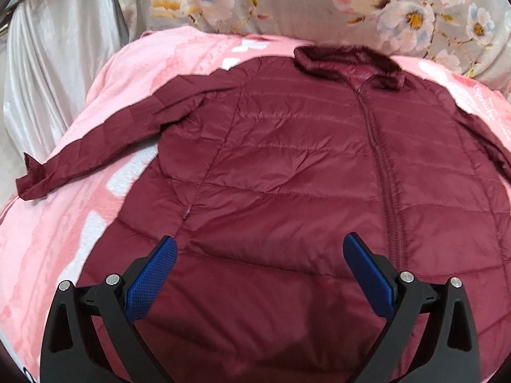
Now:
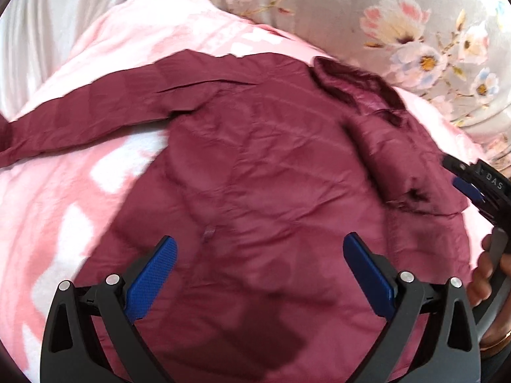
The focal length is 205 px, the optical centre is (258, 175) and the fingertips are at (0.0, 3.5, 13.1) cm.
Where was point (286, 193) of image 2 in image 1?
[263, 167]
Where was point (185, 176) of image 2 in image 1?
[172, 170]
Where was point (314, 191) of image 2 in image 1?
[292, 160]
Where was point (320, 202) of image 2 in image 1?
[299, 169]
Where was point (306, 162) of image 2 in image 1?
[284, 138]
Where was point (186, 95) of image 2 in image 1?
[175, 109]
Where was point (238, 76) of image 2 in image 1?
[223, 84]
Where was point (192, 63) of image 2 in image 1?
[182, 85]
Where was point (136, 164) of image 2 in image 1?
[140, 171]
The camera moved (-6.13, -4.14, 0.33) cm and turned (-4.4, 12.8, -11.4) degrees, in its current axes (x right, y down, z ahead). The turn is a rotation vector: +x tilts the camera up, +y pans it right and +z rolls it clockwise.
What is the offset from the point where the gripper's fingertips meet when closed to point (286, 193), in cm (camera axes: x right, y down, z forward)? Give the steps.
Same point in image 1: (263, 167)
Lens distortion: small
Corrected for the turn = (263, 167) rotated by (4.4, -12.8, 11.4) degrees = (220, 147)
Shift in x = 220 - 286 = -66 px
Pixels from centre = 220 - 258 = -38 px
Depth = (focal length × move right - pixels from centre × move ahead) / shift = (205 × (-6.13) - (-38) × 0.33) / (-66) = (-1256.65 - (-12.54)) / (-66) = -1244.11 / (-66) = 18.9 cm
Right of the camera = (x - centre x) × depth / focal length = (286 - 258) × 18.9 / 205 = 2.6 cm
Down from the camera = (y - centre y) × depth / focal length = (193 - 175) × 18.9 / 205 = 1.7 cm
From the fingertips = (right, down, depth) - fingertips = (2.6, 1.7, 18.9) - (0.0, 3.5, 13.1) = (2.6, -1.8, 5.8) cm
Between the fingers? no
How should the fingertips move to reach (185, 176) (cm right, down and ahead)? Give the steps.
Same point in image 1: (172, 170)
Lens distortion: small
Corrected for the turn = (172, 170) rotated by (4.4, -12.8, 11.4) degrees = (116, 128)
Shift in x = 116 - 185 = -69 px
Pixels from centre = 116 - 258 = -142 px
Depth = (focal length × move right - pixels from centre × move ahead) / shift = (205 × (-6.13) - (-142) × 0.33) / (-69) = (-1256.65 - (-46.86)) / (-69) = -1209.79 / (-69) = 17.5 cm
Right of the camera ≈ -6.5 cm
Down from the camera ≈ 0.0 cm
From the fingertips = (right, down, depth) - fingertips = (-6.5, 0.0, 17.5) - (0.0, 3.5, 13.1) = (-6.5, -3.5, 4.4) cm
Between the fingers? no
